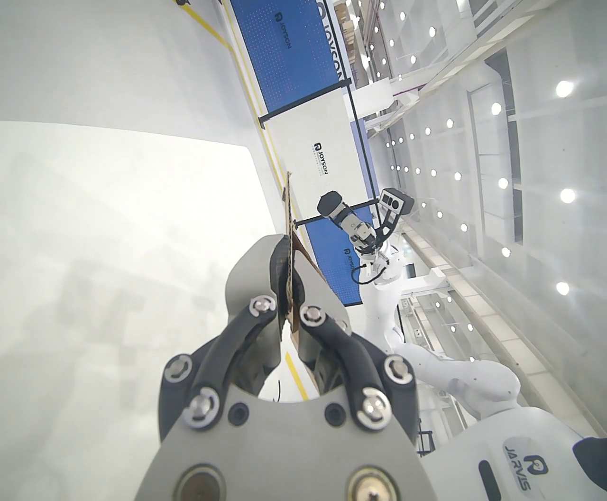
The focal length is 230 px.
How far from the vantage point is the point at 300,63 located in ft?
8.264

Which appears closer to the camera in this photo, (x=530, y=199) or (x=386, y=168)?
(x=530, y=199)

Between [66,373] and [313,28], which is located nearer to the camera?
[66,373]

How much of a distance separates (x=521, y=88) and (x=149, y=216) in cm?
542.0

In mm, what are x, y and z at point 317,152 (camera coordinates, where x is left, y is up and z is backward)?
(-351, 1308, -2875)

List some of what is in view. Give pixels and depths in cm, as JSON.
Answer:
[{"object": "carton", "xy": [289, 265], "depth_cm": 12.0}]

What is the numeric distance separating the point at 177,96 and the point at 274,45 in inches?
74.04

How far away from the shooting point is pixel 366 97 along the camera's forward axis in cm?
440.4

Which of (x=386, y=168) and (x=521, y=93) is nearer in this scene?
(x=521, y=93)

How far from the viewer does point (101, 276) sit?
0.230 meters

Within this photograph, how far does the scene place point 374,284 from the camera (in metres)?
0.592

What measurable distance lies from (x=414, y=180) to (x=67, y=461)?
7.773 metres

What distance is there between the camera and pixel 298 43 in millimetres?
2447

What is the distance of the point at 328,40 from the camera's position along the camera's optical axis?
2.371 meters

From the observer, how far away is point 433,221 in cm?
641.1

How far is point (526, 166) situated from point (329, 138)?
139.51 inches

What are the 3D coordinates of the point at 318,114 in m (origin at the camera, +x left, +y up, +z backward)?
(-0.345, 1.703, -2.707)

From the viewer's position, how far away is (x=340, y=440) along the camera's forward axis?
0.168 feet
